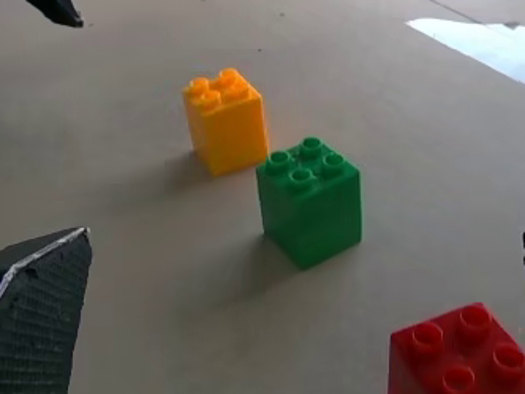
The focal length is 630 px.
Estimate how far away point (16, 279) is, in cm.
7.6
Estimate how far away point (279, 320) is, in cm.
23.5
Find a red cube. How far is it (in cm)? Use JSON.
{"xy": [464, 385], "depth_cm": 16.0}
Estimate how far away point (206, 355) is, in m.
0.226
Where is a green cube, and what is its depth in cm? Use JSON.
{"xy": [309, 184], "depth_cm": 23.3}
